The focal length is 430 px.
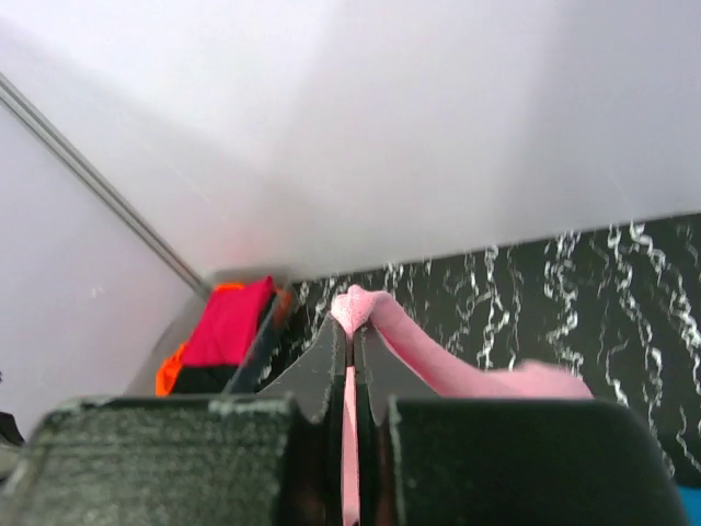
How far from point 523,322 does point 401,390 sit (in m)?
0.711

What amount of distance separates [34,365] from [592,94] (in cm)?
106.5

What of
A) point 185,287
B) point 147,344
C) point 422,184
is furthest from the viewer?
point 185,287

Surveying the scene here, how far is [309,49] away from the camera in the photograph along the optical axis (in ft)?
2.140

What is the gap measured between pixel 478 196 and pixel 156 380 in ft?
2.670

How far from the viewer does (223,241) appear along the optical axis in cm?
103.1

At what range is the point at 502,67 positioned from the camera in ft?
2.038

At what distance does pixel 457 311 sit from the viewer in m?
0.811

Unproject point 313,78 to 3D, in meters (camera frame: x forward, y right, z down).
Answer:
(0.686, -0.066, -0.304)

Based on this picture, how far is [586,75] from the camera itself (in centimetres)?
60.7

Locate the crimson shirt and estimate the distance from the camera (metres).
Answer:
(226,323), 0.990 metres

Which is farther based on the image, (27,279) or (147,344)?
(147,344)

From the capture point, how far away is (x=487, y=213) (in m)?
0.824

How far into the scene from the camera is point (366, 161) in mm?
787

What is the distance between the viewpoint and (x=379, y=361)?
9.9 cm

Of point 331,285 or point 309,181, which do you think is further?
point 331,285

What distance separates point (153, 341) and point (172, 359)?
0.071 meters

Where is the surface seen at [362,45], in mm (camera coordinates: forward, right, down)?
(634, 11, -330)
